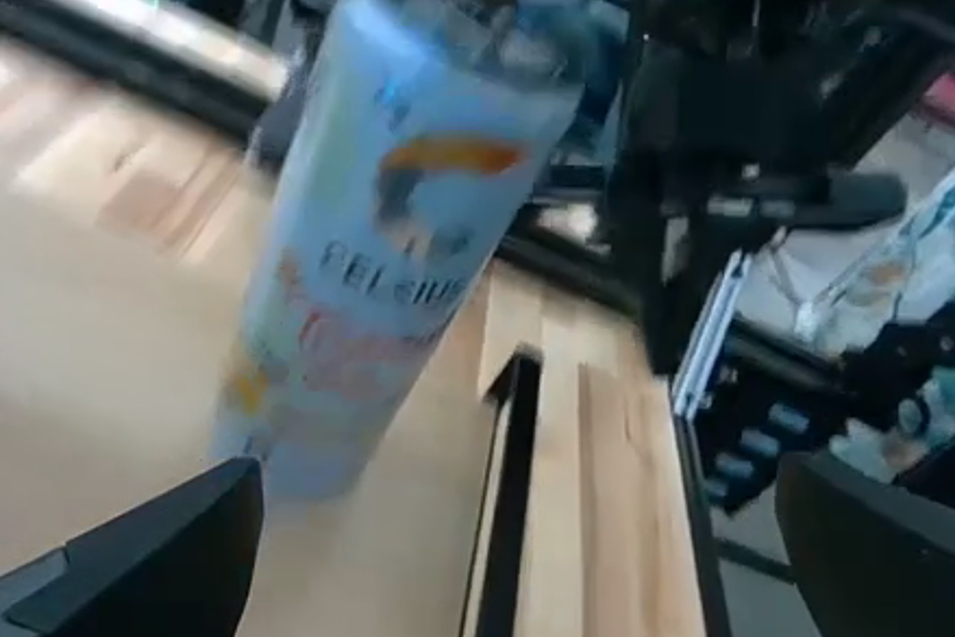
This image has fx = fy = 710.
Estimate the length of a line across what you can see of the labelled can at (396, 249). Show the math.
Physical size: about 5.6 cm
Endpoints: (273, 208), (477, 276)
Size in the image = sqrt((477 - 273)^2 + (276 - 208)^2) = 215 px
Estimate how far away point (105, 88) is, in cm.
59.1
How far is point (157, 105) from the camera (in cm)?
60.5
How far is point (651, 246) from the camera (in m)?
0.315
